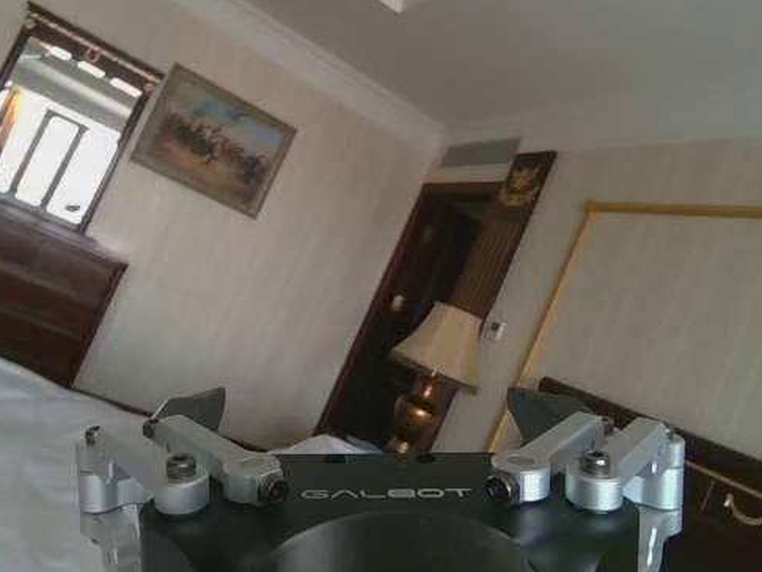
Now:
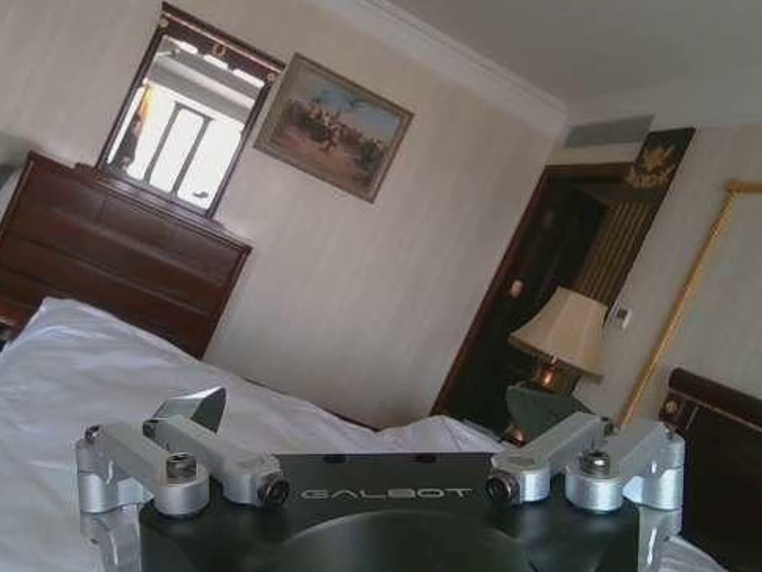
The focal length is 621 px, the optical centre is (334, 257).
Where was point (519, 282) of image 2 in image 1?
[400, 296]
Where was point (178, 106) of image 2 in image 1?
[49, 113]
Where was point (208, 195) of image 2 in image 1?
[79, 209]
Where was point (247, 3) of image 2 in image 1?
[123, 9]
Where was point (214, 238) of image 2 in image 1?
[86, 254]
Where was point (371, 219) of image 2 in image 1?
[254, 234]
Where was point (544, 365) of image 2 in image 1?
[424, 378]
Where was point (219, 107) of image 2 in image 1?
[94, 116]
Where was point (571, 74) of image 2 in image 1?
[446, 97]
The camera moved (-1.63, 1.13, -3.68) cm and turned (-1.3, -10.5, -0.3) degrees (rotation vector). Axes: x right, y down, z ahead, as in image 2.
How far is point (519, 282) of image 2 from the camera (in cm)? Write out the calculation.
Match in image 1: (400, 296)
Lens distortion: small
With the camera's turn undone = (400, 296) rotated by (1.3, 10.5, 0.3) degrees = (518, 284)
Parallax in y = 284 - 282 = 2 px, too small to triangulate
Estimated depth ≈ 370.5 cm
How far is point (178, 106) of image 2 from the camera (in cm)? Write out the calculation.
Match in image 1: (49, 113)
Lens distortion: small
With the camera's turn undone = (49, 113) rotated by (1.3, 10.5, 0.3) degrees = (177, 106)
Parallax in x = 177 - 178 = -1 px, too small to triangulate
Estimated depth ≈ 329.8 cm
